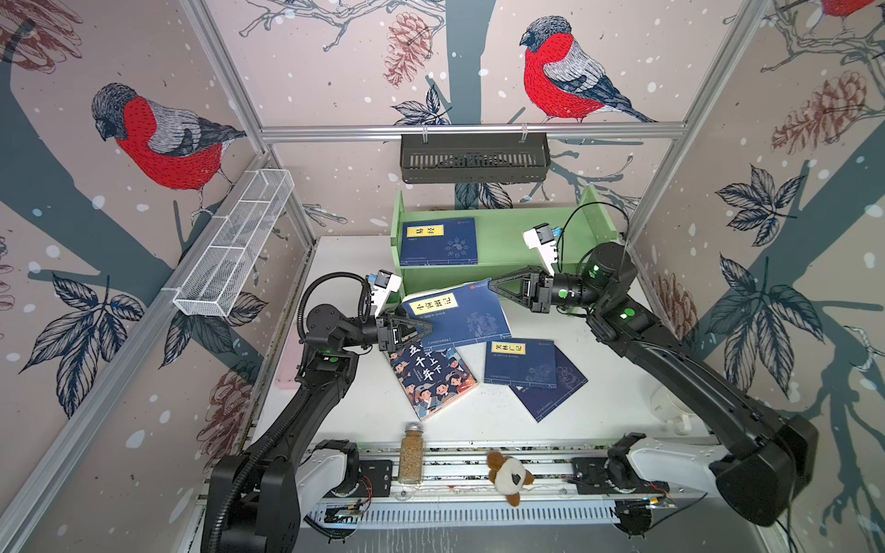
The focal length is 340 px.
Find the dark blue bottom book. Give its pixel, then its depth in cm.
(540, 401), 84.5 cm
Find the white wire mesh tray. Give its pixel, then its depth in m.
(233, 257), 0.763 m
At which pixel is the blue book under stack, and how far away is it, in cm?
(509, 361), 90.3 cm
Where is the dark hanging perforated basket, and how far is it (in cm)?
(443, 157), 107.7 cm
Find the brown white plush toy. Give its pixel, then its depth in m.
(504, 471), 0.729 m
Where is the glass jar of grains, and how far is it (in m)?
(412, 450), 0.740 m
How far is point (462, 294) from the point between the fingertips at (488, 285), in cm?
5.4
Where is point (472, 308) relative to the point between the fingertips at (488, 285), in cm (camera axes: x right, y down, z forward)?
-2.9, 4.4, 1.8
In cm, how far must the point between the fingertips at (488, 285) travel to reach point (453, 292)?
6.7
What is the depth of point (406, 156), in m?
0.951
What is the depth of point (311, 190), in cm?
111.0
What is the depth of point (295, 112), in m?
0.918
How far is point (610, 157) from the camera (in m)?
1.033
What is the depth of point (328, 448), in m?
0.650
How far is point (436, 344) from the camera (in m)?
0.673
